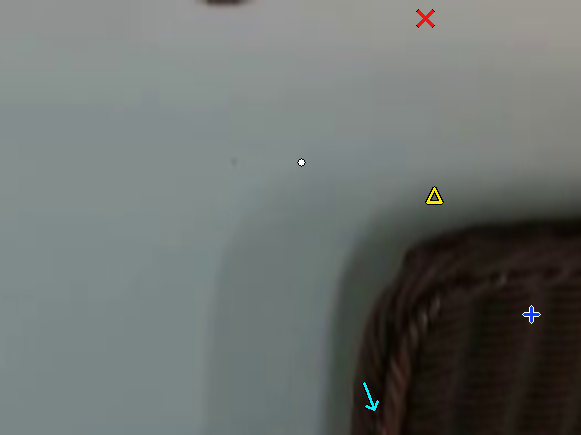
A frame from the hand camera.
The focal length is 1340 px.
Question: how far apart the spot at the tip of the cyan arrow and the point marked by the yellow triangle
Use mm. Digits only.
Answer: 82

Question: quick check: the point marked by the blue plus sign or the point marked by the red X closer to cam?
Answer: point marked by the red X

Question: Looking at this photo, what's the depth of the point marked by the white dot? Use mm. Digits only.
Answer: 479

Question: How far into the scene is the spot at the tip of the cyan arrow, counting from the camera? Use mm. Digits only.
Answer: 473

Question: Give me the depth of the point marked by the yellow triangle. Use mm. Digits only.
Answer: 497

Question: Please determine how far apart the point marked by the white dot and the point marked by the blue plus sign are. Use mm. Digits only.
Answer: 111

